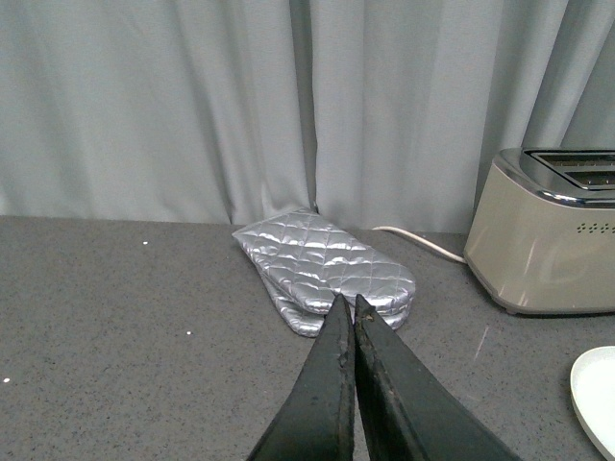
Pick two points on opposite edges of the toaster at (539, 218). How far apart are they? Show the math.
True size ≈ 21.9 cm
Edges: (539, 149), (539, 313)
Apparent size = 313 - 149 = 164 px
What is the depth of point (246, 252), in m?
0.56
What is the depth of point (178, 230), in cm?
65.4
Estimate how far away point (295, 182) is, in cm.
63.1
